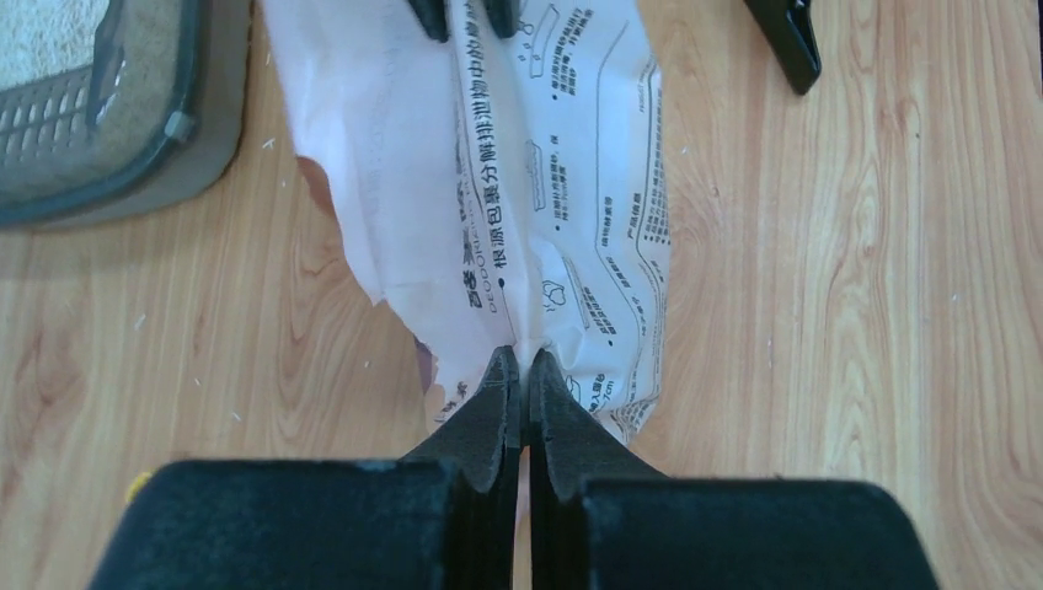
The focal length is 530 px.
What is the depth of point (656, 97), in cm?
20.9
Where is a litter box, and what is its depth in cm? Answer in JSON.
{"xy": [121, 125], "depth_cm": 25.7}
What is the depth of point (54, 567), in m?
0.322
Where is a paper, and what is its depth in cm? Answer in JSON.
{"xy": [480, 138], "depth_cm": 14.6}
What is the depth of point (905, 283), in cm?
24.8
